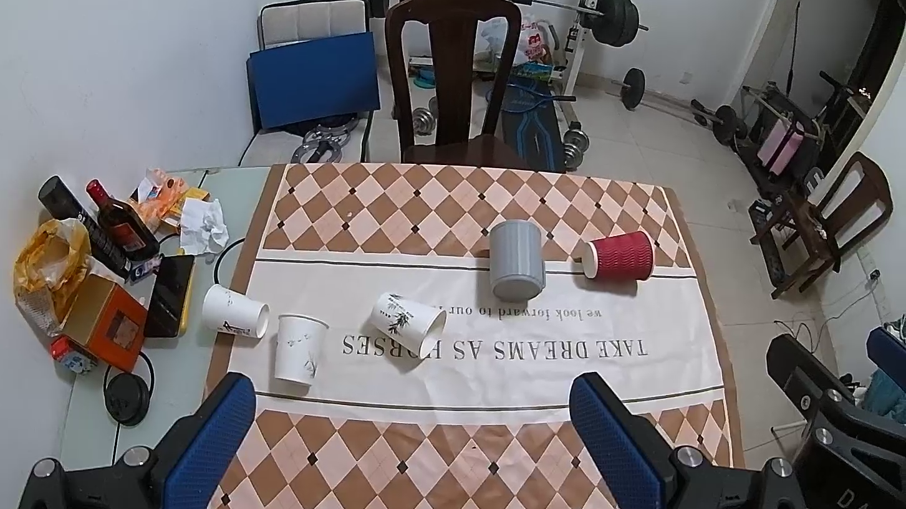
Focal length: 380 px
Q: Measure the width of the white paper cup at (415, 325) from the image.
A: 54 mm
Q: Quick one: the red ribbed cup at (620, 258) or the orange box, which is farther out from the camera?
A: The red ribbed cup
